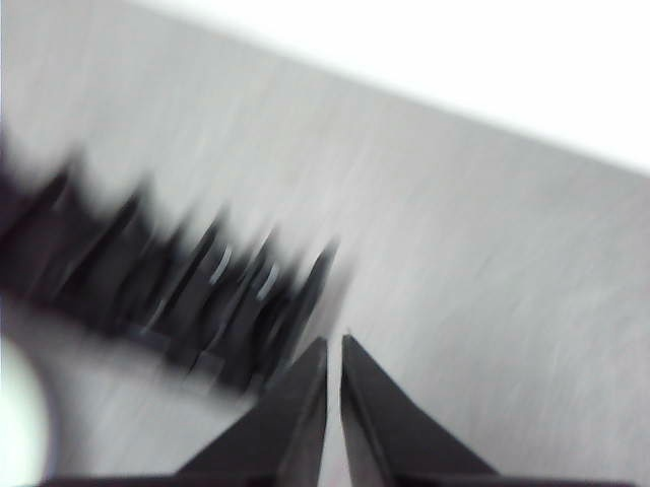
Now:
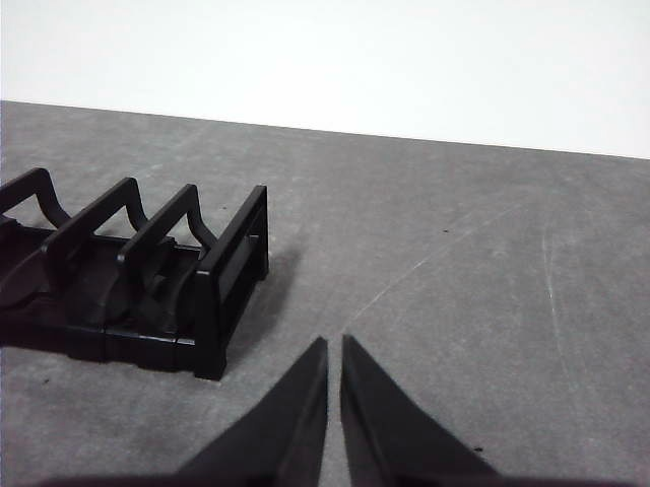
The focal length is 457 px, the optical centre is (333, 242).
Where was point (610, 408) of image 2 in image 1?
out of view
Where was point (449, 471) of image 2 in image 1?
on the gripper
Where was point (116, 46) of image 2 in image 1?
out of view
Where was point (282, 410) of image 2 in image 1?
on the gripper
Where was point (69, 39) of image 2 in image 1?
out of view
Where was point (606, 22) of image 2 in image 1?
out of view
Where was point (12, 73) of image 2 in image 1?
out of view
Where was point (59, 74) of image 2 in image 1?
out of view
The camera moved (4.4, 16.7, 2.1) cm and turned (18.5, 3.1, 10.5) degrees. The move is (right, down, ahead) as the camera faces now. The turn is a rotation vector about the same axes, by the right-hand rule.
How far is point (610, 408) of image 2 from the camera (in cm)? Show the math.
In image 1: out of view, so can't triangulate
Depth by eye ≈ 27.8 cm
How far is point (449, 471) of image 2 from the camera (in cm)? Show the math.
In image 1: it moves with the camera, so can't triangulate
Depth by eye ≈ 6.6 cm
